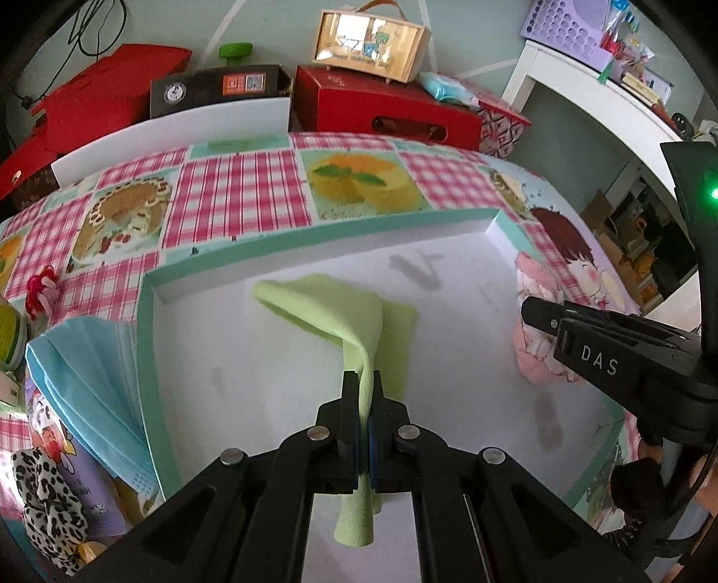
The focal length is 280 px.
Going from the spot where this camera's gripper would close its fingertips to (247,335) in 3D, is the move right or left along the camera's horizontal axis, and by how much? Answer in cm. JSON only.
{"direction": "left", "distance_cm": 6.2}

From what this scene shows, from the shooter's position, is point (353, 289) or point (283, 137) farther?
point (283, 137)

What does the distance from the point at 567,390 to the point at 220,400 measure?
9.67 inches

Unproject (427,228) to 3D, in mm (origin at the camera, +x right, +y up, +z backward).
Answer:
(55, 64, -206)

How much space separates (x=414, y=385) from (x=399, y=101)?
0.432 m

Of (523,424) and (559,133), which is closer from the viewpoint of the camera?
(523,424)

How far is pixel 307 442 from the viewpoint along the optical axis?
0.072 metres

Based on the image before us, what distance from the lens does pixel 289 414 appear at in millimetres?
131

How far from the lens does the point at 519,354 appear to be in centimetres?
16.2

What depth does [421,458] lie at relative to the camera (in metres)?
0.065

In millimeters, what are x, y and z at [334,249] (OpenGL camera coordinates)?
(-16, 40, -181)

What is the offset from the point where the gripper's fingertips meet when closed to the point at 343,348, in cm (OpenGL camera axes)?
(-0.8, 1.2, -2.2)

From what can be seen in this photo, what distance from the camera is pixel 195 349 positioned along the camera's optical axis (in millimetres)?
136

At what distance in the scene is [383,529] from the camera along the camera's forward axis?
0.349 feet

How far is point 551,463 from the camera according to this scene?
136mm

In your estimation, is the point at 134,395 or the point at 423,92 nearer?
the point at 134,395

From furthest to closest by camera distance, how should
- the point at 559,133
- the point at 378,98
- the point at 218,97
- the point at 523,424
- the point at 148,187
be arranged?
the point at 559,133, the point at 378,98, the point at 218,97, the point at 148,187, the point at 523,424

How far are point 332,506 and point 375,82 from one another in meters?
0.577

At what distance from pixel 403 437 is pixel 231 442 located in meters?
0.092

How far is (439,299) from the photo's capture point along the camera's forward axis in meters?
0.187

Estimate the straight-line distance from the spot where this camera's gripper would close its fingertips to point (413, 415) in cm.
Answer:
4.1

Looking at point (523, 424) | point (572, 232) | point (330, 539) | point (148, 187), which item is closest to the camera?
point (330, 539)

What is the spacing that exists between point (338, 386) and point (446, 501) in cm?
10.0

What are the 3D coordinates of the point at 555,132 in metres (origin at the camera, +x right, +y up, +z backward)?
(0.754, 0.670, -0.679)

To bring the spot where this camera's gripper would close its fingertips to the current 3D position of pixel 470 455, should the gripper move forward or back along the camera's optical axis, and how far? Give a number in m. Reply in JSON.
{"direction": "back", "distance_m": 0.061}

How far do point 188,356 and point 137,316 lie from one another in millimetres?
38

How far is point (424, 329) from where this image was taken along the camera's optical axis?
0.172 meters
